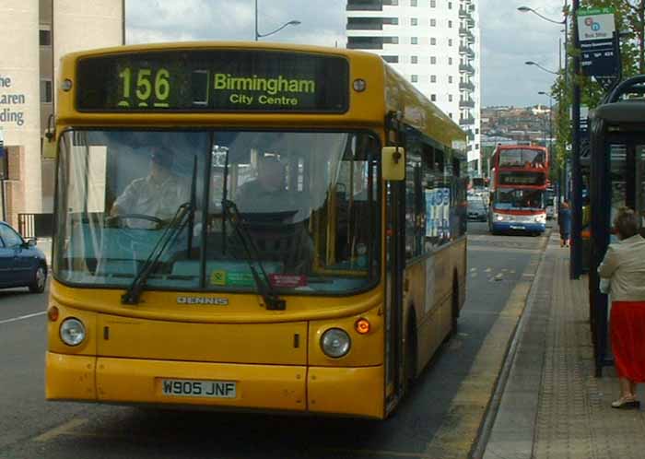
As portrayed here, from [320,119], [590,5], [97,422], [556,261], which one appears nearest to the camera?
[320,119]

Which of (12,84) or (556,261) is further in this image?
(12,84)

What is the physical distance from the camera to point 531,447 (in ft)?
26.9

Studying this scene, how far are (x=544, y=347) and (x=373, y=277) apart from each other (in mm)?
6905

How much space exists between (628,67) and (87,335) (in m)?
15.1

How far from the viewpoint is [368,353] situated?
296 inches

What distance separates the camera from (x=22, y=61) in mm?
48344

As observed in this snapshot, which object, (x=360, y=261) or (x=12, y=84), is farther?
(x=12, y=84)

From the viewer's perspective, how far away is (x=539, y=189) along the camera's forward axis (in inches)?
2206

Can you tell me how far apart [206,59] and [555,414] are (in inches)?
164

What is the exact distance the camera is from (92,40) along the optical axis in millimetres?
55250

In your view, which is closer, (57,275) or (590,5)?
(57,275)

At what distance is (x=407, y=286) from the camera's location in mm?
9102

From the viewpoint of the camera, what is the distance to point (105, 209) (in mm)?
7883

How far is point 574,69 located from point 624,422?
1763 centimetres

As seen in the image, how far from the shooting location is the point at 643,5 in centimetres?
1845

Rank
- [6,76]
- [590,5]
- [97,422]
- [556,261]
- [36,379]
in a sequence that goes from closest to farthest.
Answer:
[97,422] → [36,379] → [590,5] → [556,261] → [6,76]

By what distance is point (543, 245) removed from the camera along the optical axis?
48719 millimetres

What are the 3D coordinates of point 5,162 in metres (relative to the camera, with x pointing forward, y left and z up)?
(44.16, 12.27, 2.59)

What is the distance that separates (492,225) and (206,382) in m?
51.5

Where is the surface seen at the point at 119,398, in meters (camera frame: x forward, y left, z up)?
(7.66, 1.37, -1.14)

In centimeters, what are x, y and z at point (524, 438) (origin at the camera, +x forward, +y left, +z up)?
(852, -151, -156)

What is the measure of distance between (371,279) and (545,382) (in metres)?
4.13
